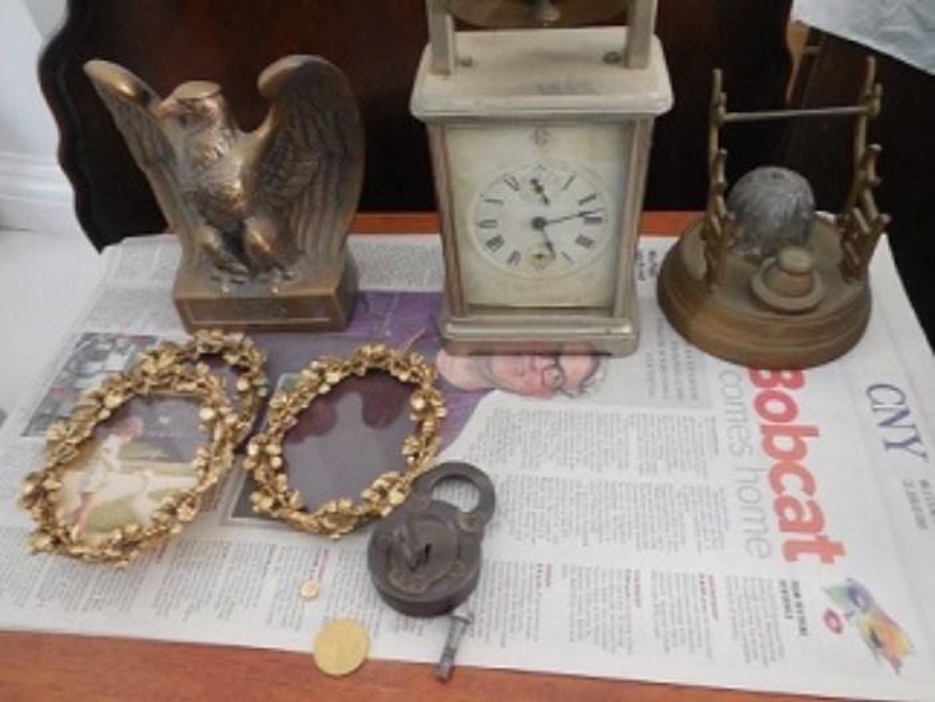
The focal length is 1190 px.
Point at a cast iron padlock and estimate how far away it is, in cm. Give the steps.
Position in the image: (432, 545)
Edge pixels: (398, 610), (472, 466)
Size in pixels = √((472 − 398)² + (610 − 466)²) = 162 px
Actual size ≈ 7.2 cm
Depth = focal length × actual size / size in pixels = 1190 × 7.2 / 162 = 52.9 cm
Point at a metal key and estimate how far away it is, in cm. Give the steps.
Position in the image: (453, 641)
Edge pixels: (440, 679), (465, 606)
Size in pixels = √((465 − 440)² + (679 − 606)²) = 77 px
Actual size ≈ 3.4 cm
Depth = focal length × actual size / size in pixels = 1190 × 3.4 / 77 = 52.5 cm
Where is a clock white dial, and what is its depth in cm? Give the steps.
Position in the image: (541, 220)
Edge pixels: (470, 223), (611, 218)
Size in pixels = √((611 − 470)² + (223 − 218)²) = 141 px
Actual size ≈ 6.8 cm
Depth = focal length × actual size / size in pixels = 1190 × 6.8 / 141 = 57.4 cm
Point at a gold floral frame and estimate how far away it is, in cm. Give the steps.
Position in the image: (100, 409)
Edge pixels: (42, 550), (213, 374)
Size in pixels = √((213 − 42)² + (550 − 374)²) = 245 px
Actual size ≈ 12.0 cm
Depth = focal length × actual size / size in pixels = 1190 × 12.0 / 245 = 58.3 cm
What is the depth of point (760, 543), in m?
0.544
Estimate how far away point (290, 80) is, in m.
0.560
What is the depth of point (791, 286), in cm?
58.3
